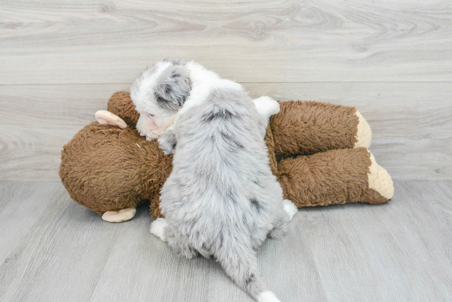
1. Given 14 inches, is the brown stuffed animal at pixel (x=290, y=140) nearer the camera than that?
no
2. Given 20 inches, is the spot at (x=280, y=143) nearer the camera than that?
no
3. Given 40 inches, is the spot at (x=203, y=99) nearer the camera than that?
yes
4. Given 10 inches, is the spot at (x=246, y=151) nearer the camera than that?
no
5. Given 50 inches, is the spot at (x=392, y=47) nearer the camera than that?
yes
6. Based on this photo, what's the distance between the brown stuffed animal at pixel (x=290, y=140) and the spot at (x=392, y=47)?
24.0 centimetres
